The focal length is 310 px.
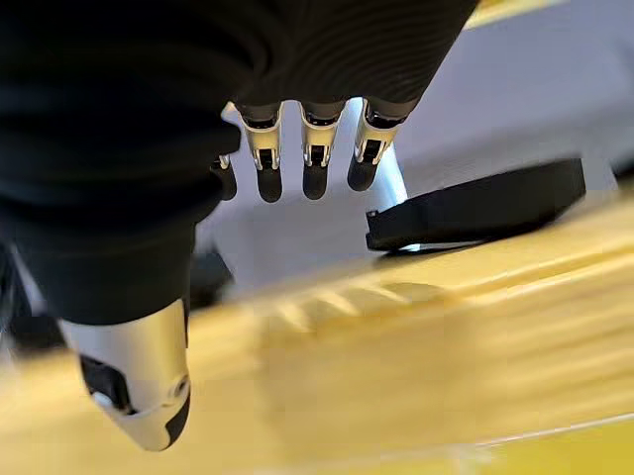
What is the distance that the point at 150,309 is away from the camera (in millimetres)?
63

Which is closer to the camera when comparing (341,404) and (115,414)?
(115,414)

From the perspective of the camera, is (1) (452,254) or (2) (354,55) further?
(1) (452,254)

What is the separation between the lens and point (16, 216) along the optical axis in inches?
1.91

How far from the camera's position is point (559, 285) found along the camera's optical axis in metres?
0.109

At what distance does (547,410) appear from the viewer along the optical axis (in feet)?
0.389

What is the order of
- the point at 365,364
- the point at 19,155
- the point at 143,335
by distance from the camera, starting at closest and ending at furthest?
1. the point at 19,155
2. the point at 143,335
3. the point at 365,364

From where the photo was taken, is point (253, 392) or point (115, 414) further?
point (253, 392)

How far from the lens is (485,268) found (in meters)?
0.119

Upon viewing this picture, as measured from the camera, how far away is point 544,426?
120 millimetres

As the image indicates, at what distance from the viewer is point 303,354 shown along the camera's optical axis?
0.125m

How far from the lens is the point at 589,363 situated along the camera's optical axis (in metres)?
0.113

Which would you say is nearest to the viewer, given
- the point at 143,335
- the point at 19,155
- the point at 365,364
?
the point at 19,155

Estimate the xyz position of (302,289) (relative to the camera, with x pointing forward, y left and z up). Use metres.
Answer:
(0.157, 0.000, -0.019)

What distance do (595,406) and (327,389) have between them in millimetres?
101

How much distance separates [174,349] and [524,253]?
0.410 feet

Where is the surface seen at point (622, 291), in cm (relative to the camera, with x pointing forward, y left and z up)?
(10.7, -11.0, -1.3)

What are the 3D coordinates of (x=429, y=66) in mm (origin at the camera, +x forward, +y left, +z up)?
(76, -31, 45)

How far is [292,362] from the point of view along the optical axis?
0.126 m

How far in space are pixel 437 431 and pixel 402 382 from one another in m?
0.025

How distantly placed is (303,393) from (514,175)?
0.135m

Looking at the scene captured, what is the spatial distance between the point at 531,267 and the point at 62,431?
0.692ft

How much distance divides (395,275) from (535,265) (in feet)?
0.156
